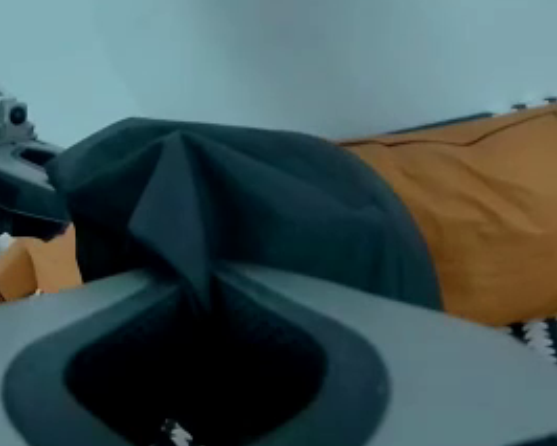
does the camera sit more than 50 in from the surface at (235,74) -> no
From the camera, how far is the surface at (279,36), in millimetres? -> 506 mm
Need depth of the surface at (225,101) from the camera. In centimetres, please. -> 62.2 cm
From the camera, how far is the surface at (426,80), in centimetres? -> 51.1 cm
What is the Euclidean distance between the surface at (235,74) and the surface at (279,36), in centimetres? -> 12.1 cm
